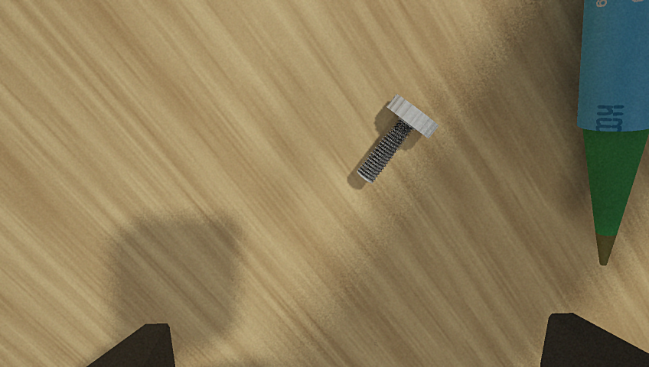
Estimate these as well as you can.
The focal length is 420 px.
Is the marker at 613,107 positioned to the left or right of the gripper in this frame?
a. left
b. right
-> b.
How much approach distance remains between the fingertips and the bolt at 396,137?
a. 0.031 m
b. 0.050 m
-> a.
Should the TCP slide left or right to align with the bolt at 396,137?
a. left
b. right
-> b.
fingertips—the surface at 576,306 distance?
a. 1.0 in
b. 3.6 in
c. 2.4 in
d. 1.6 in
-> b.
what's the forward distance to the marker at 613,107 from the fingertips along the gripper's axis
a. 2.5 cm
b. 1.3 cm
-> a.
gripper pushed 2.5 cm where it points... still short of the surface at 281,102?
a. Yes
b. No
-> a.
